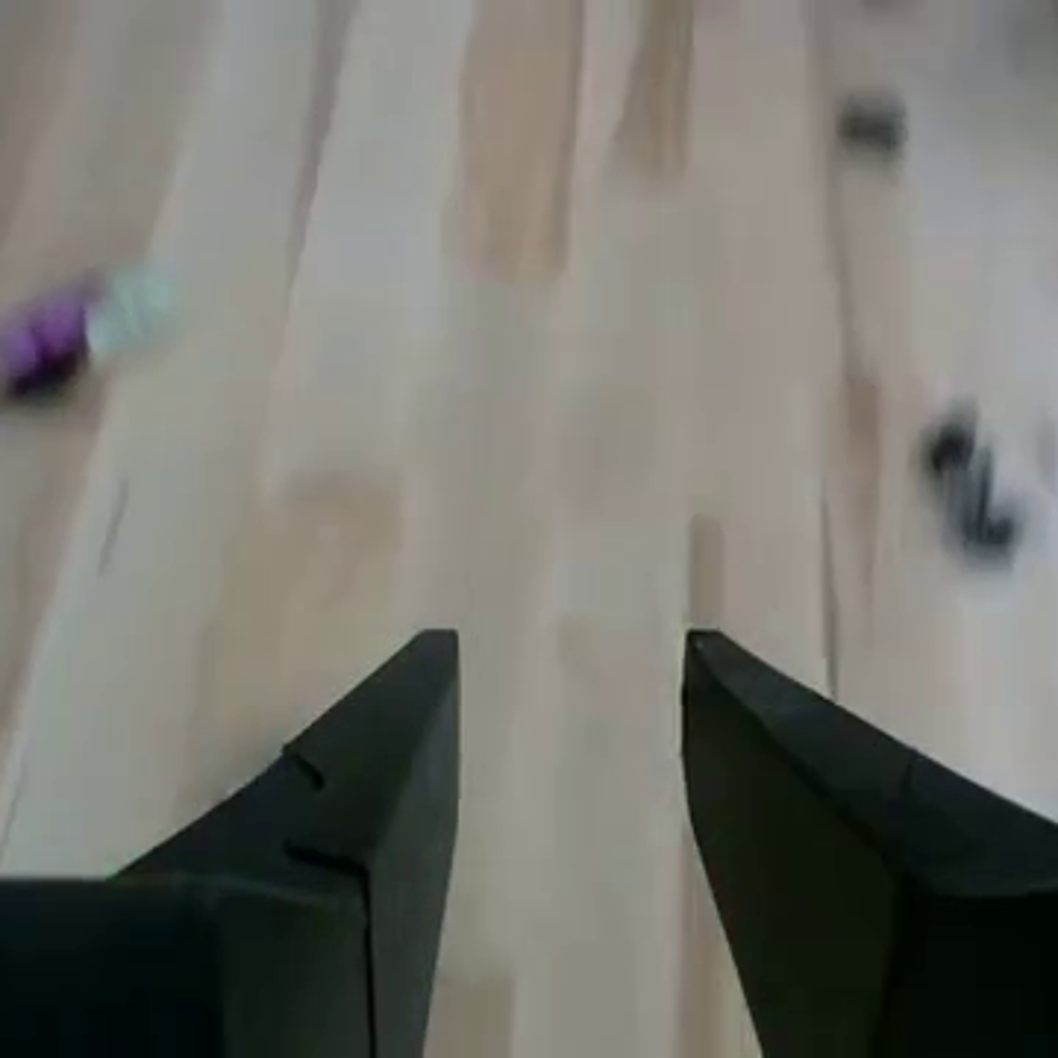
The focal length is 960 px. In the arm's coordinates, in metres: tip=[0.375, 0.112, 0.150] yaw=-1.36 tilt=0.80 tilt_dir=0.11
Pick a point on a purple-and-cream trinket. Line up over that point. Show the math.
Purple-and-cream trinket: at (69, 324)
Where the gripper would land: (476, 840)
Error right in the picture ≈ -0.119 m
Error up in the picture ≈ 0.135 m
Picture right, in the arm's axes = (cos(yaw), sin(yaw)) = (cos(-1.36), sin(-1.36)) = (0.209, -0.978)
Picture up, in the arm's axes = (-sin(yaw), cos(yaw)) = (0.978, 0.209)
Move = error right × picture right + error up × picture up = -0.119 × (0.209, -0.978) + 0.135 × (0.978, 0.209) = (0.107, 0.145) m
Target = tip + move = (0.375, 0.112) + (0.107, 0.145) = (0.482, 0.257) m
Length of the move = √(0.107² + 0.145²) = 0.180 m
Lined up to begin with (within 0.02 m)? 0.180 ≥ 0.02, so no
